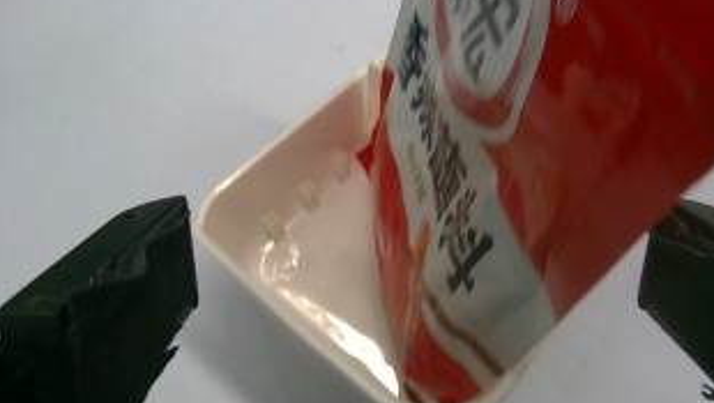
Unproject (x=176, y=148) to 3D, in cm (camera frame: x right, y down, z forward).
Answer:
(-11.1, -3.3, 31.2)

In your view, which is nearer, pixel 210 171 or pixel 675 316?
pixel 675 316

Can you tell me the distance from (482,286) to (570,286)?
0.029 metres

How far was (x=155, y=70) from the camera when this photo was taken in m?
0.355

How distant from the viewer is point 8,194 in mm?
302

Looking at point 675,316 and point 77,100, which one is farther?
point 77,100

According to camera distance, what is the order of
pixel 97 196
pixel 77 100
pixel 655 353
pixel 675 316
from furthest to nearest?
pixel 77 100 → pixel 97 196 → pixel 655 353 → pixel 675 316

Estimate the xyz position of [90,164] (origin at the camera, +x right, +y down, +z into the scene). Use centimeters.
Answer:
(-16.2, -2.3, 31.0)

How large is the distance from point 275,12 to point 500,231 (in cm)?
31.9

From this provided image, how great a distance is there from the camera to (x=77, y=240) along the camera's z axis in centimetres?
27.9

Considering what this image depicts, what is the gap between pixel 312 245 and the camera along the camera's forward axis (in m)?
0.258

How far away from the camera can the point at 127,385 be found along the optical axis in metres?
0.072

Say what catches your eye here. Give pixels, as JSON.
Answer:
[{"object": "bag", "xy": [576, 84]}]

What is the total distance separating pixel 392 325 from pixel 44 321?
0.581ft

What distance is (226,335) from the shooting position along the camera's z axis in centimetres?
24.1

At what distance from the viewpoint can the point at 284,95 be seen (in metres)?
0.332

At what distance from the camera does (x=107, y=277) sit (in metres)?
0.068

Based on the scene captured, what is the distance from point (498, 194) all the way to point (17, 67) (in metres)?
0.385
